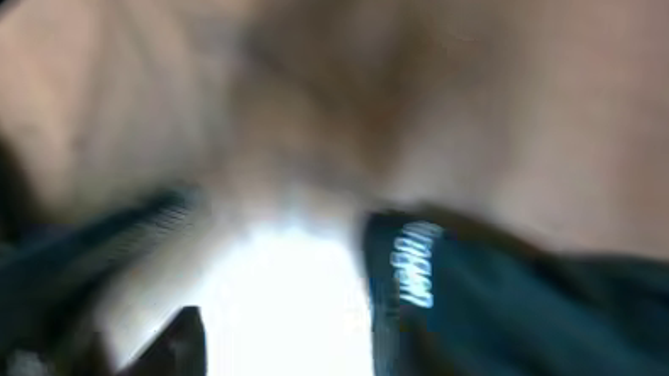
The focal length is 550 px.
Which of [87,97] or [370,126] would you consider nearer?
[370,126]

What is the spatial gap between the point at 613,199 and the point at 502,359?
0.080m

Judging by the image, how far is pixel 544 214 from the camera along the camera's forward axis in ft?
0.770

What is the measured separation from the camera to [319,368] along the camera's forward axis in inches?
10.60

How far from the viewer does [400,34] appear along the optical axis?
0.836 feet

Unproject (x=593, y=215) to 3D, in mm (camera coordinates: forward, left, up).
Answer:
(228, -102, -11)

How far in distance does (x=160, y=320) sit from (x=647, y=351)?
0.752 ft

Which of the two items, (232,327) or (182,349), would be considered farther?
(232,327)

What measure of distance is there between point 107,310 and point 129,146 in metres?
0.097

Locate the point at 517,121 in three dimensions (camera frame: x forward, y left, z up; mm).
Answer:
(238, -77, 29)

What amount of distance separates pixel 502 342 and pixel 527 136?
0.286 feet

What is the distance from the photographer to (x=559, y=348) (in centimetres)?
23.3

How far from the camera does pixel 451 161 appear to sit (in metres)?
0.248

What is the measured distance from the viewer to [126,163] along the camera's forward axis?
0.311m

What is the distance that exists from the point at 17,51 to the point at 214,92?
16.1 centimetres

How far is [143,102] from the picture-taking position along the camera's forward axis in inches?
12.08

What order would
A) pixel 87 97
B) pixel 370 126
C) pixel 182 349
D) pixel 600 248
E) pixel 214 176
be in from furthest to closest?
1. pixel 87 97
2. pixel 214 176
3. pixel 370 126
4. pixel 600 248
5. pixel 182 349

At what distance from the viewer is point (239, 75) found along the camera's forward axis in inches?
11.22

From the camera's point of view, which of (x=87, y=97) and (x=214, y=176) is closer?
(x=214, y=176)

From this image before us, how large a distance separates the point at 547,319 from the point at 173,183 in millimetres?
195

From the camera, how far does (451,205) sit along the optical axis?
0.248 m

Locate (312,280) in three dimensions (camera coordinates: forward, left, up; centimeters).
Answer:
(27.0, 1.1, -4.4)

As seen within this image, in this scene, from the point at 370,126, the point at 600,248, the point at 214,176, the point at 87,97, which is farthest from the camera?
the point at 87,97
